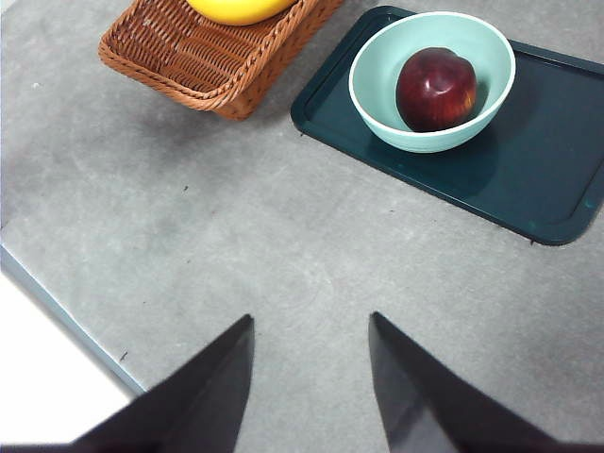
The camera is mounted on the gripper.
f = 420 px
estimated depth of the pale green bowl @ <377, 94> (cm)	36
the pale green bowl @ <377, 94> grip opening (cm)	12
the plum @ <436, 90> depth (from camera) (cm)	31
